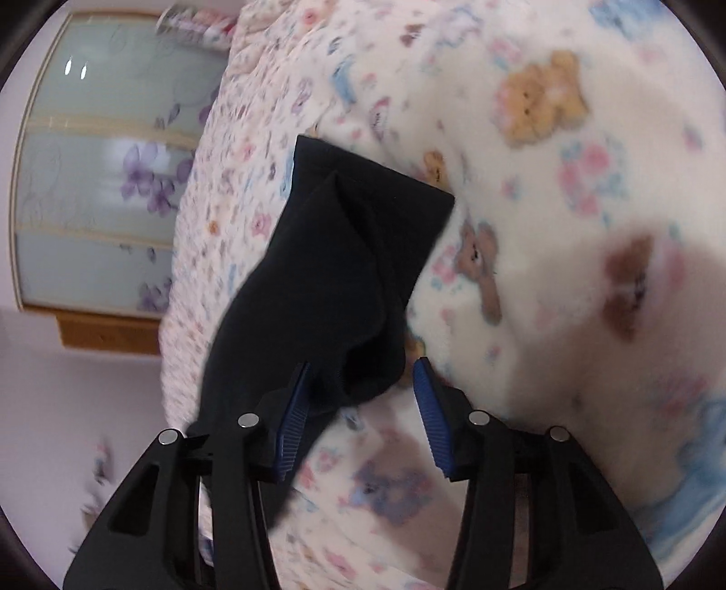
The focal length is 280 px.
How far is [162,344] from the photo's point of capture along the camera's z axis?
3.749 ft

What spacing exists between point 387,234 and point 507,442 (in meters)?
0.094

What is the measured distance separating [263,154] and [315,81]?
0.110m

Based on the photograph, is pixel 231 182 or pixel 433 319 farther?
pixel 231 182

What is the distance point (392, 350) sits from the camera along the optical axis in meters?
0.116

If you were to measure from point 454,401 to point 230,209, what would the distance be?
380mm

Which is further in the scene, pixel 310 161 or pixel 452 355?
pixel 310 161

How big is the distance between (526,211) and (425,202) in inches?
1.80

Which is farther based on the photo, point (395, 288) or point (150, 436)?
point (150, 436)

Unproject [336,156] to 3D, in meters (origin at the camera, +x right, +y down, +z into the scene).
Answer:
(-0.015, -0.078, 0.143)

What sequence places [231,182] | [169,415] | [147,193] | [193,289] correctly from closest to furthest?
[231,182]
[193,289]
[169,415]
[147,193]

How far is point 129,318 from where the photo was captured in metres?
1.920

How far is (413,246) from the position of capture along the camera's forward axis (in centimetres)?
11.3

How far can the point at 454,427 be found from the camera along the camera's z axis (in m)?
0.073

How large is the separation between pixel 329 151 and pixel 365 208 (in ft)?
0.176

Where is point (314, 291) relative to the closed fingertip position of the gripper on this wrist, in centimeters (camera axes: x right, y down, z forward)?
(-2.6, -3.9, 1.4)

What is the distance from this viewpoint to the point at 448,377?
0.101m

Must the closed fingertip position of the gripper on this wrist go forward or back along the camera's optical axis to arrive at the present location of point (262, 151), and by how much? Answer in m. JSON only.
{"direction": "forward", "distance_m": 0.136}

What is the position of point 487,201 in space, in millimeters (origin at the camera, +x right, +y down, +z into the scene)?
(41, -31, 83)

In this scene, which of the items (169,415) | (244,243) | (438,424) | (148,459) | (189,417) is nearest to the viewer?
(148,459)

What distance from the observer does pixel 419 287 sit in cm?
11.3

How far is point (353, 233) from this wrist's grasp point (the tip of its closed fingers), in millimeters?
66

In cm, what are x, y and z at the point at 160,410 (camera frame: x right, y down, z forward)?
(-229.9, 129.6, 237.3)

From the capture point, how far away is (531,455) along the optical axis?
0.193ft

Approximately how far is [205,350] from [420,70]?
471 mm

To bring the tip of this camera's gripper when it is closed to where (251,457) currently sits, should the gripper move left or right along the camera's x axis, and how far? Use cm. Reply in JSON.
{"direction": "left", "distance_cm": 3.2}

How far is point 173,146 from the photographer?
1452 mm
